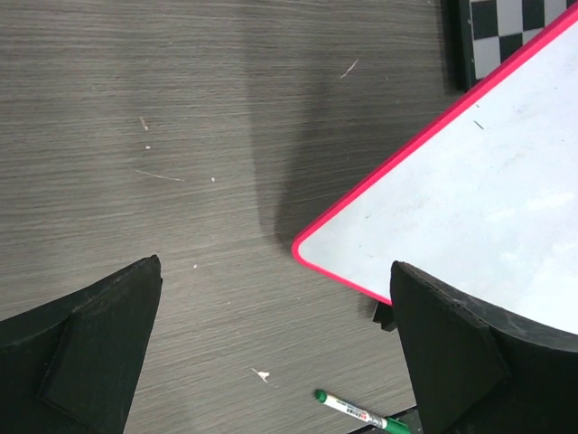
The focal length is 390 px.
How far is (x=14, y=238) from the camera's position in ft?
0.869

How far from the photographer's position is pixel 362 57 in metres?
0.359

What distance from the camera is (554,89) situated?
210mm

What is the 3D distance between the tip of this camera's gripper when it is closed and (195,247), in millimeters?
185

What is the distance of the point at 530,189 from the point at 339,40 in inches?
7.85

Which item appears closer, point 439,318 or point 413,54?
point 439,318

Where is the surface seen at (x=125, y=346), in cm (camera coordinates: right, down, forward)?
(-4.8, 3.8, 11.4)

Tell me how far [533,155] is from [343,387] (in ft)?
0.941

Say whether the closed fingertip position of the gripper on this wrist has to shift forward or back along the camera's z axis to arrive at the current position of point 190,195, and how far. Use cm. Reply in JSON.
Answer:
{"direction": "forward", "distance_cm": 16.3}

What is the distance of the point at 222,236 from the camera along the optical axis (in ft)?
1.077

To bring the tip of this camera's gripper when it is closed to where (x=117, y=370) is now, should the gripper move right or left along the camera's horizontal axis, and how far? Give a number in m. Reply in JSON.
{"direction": "left", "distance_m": 0.043}

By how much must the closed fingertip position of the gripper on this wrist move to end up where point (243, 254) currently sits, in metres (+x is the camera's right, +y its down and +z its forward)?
(-0.034, 0.014, 0.189)

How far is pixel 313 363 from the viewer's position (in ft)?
1.269

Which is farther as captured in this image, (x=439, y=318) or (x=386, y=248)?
(x=386, y=248)

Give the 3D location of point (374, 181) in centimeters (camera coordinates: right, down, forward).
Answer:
(5.8, -2.4, 26.6)

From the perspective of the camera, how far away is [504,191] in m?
0.266

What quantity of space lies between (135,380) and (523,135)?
9.45 inches

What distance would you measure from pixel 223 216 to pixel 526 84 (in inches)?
8.92

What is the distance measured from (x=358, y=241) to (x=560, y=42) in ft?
0.587

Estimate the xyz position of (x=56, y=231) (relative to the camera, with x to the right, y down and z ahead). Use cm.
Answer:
(-16.7, 1.0, 27.5)

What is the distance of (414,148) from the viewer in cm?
24.3

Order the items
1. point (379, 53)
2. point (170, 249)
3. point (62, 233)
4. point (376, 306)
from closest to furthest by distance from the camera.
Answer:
point (62, 233) < point (170, 249) < point (379, 53) < point (376, 306)

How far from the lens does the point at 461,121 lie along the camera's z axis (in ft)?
0.745

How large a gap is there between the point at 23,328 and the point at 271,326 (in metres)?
0.296

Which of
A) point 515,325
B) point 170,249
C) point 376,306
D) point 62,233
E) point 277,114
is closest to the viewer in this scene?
point 515,325

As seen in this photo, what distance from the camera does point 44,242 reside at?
0.273m
